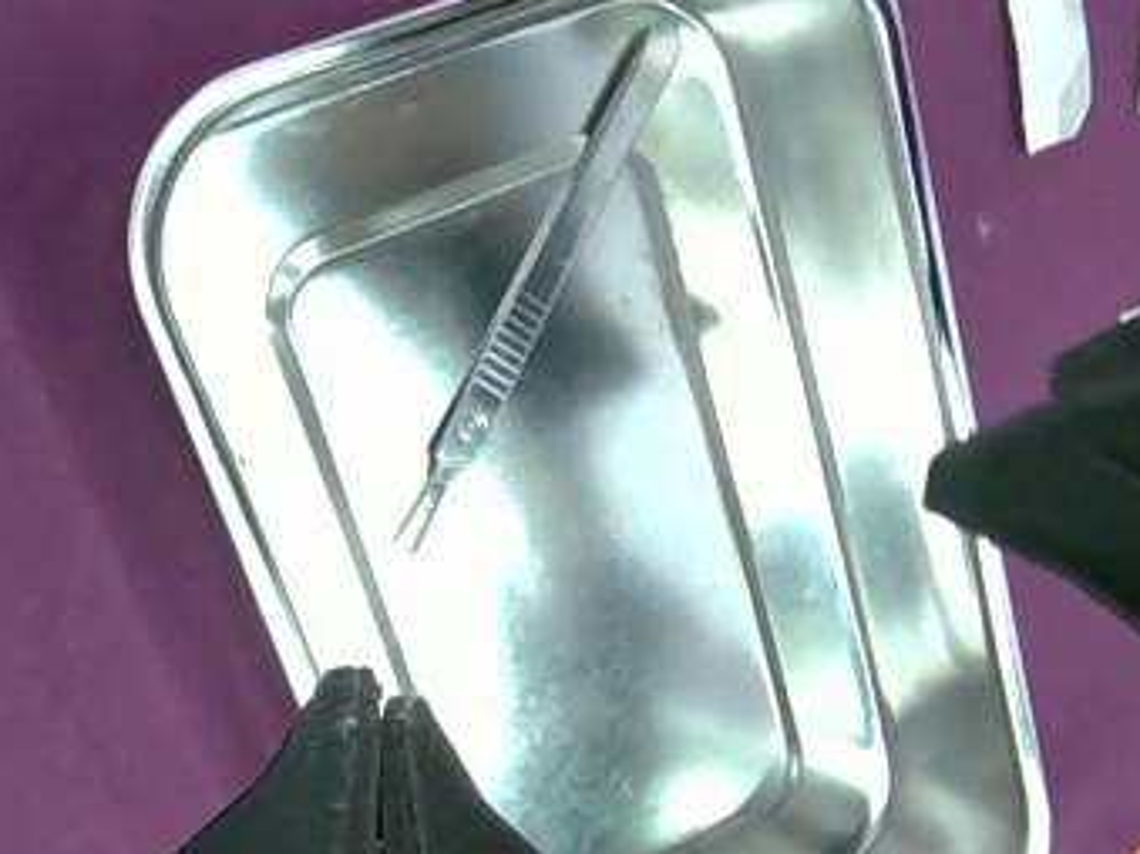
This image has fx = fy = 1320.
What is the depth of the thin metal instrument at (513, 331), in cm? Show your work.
Physical size ≈ 12.2 cm
Opposite edges: (408, 544), (663, 32)
Size in the image = √((663 − 408)² + (544 − 32)²) = 572 px
Depth = focal length × physical size ÷ size in the image = 1320 × 12.2 ÷ 572 = 28.2 cm
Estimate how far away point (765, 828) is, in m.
0.328
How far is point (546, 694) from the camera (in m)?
0.296
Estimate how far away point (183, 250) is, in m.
0.246
